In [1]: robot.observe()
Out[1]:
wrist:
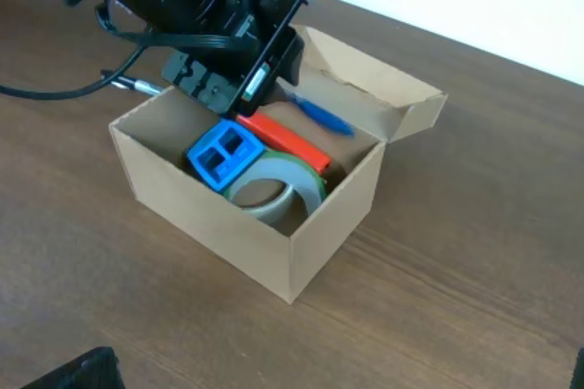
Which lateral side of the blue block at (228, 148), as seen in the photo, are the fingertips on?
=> right
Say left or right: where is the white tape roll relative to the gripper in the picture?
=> left
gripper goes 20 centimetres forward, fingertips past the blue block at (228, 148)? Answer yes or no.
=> No
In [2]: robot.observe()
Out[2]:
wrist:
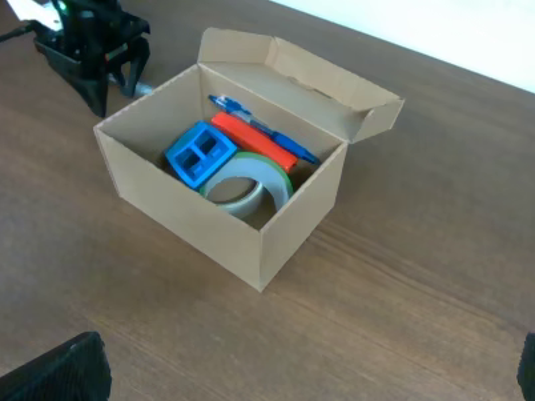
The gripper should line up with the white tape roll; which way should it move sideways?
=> left
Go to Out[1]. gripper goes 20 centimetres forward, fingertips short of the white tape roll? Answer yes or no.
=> Yes
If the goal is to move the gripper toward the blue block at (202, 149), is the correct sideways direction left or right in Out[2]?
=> left
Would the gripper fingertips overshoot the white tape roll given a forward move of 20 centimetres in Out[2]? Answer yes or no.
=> No
